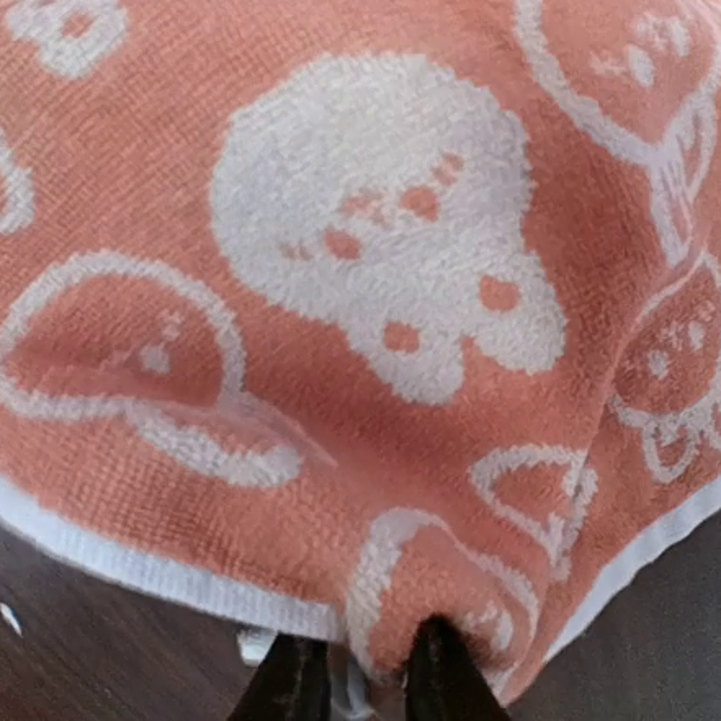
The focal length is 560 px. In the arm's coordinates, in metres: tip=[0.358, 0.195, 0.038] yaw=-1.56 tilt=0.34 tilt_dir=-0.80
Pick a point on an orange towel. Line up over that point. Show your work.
Orange towel: pixel (347, 288)
Where the gripper would land: (337, 548)
Offset right in the picture ≈ 0.003 m
Offset up in the picture ≈ 0.059 m
Picture right, in the arm's axes = (cos(yaw), sin(yaw)) = (cos(-1.56), sin(-1.56)) = (0.011, -1.000)
Picture up, in the arm's axes = (-sin(yaw), cos(yaw)) = (1.000, 0.011)
Move = offset right · picture right + offset up · picture up = 0.003 · (0.011, -1.000) + 0.059 · (1.000, 0.011) = (0.059, -0.002) m
Target = tip + move = (0.358, 0.195) + (0.059, -0.002) = (0.417, 0.193) m
Length of the move = √(0.059² + (-0.002)²) = 0.059 m
Lined up before the move (within 0.02 m)? 0.059 ≥ 0.02, so no
